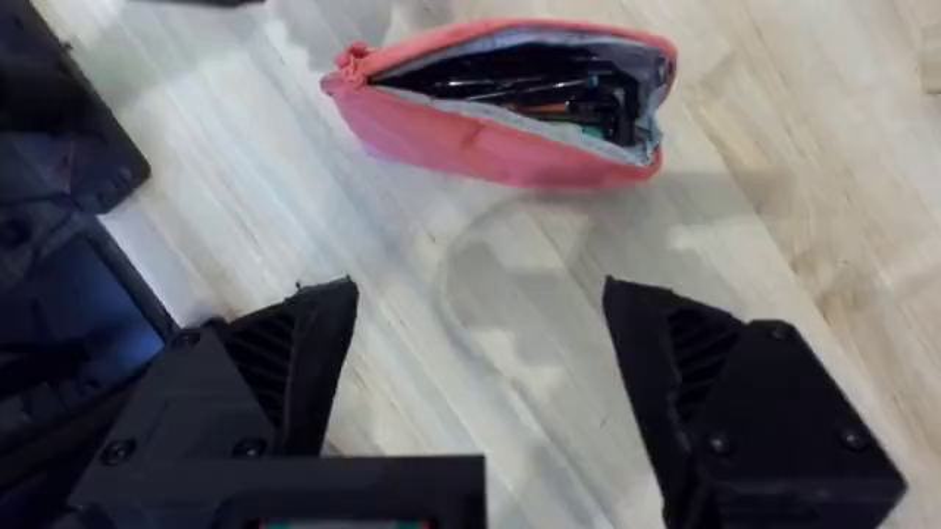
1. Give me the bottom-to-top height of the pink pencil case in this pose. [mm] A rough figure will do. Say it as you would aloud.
ninety-six millimetres
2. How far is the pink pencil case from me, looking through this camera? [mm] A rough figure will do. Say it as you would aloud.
three hundred thirty-four millimetres
